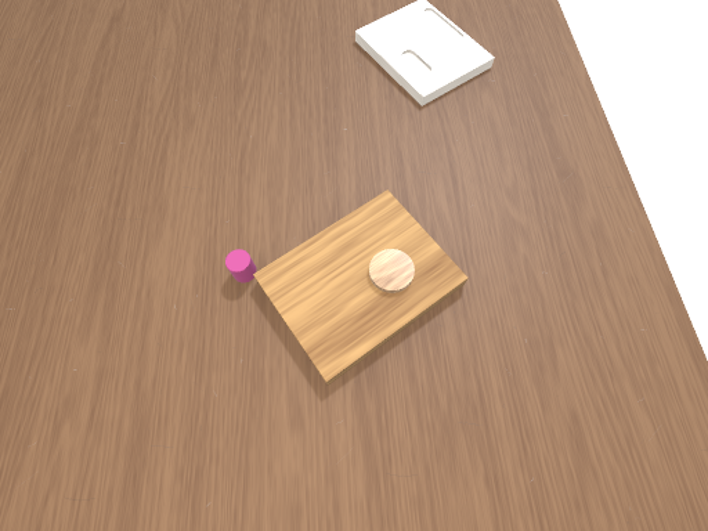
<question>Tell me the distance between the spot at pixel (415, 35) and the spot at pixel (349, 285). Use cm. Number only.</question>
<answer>41</answer>
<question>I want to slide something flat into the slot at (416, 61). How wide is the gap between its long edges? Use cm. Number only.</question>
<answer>2</answer>
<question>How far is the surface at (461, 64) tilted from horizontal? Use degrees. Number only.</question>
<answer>0</answer>
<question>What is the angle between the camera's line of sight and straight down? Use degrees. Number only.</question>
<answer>24</answer>
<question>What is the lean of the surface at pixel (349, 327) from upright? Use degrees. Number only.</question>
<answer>90</answer>
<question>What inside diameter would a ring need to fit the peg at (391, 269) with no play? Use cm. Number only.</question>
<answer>5</answer>
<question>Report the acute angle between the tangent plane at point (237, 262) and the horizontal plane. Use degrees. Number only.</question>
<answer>1</answer>
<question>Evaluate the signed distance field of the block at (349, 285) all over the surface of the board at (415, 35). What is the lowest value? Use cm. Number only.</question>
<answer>16</answer>
